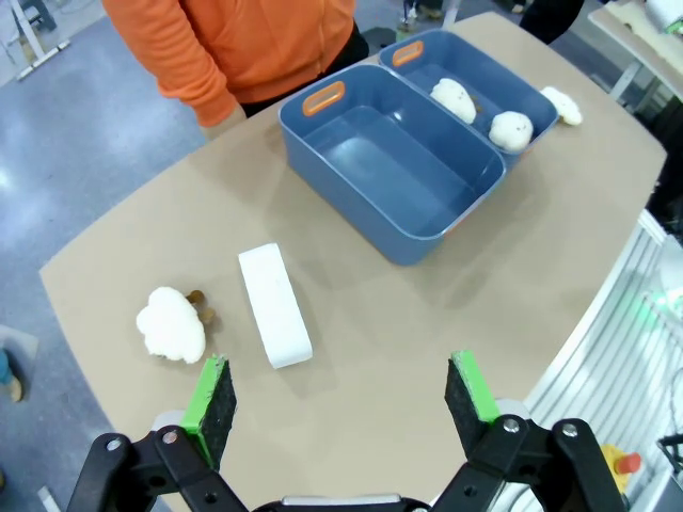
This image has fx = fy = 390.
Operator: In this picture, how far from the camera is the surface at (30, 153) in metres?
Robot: Roughly 1.650 m from the viewpoint.
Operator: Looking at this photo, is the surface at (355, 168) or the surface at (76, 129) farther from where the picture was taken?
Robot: The surface at (76, 129) is further away.
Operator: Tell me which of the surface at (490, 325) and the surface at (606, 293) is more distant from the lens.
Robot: Looks like the surface at (606, 293).
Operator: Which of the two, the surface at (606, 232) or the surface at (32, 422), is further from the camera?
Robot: It would be the surface at (32, 422).
